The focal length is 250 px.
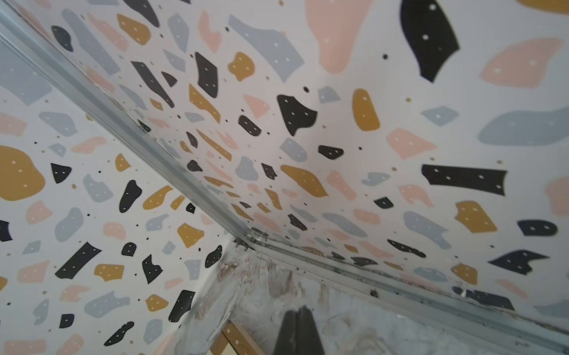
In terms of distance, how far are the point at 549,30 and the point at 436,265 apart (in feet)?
0.781

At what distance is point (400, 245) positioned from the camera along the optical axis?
0.925 feet

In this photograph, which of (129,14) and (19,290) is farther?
(19,290)

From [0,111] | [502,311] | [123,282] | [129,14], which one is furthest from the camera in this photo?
[123,282]

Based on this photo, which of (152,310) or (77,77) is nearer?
(77,77)

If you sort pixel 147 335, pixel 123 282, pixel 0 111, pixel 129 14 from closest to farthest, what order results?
pixel 129 14 → pixel 0 111 → pixel 123 282 → pixel 147 335

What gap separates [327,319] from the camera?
13.36 inches

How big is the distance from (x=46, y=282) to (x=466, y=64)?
52.5cm

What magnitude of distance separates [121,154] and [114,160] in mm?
13

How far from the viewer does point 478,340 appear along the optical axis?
24.5cm

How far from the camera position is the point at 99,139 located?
407 millimetres

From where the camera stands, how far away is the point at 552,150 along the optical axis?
12.5 cm

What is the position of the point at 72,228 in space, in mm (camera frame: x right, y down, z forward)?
(-309, 70, 388)

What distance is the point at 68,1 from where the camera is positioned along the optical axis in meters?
0.267

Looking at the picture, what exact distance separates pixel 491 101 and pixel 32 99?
0.500 m

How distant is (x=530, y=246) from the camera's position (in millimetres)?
181

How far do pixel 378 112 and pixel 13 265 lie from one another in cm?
47.7

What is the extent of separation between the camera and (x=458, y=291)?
0.278 metres

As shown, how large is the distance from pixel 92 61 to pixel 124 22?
134 millimetres

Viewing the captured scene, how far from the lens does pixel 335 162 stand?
9.22 inches

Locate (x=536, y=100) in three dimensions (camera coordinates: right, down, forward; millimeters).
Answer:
(118, -34, 113)

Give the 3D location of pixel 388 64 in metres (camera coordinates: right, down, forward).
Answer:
(0.059, -0.059, 0.140)

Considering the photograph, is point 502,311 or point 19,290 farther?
point 19,290
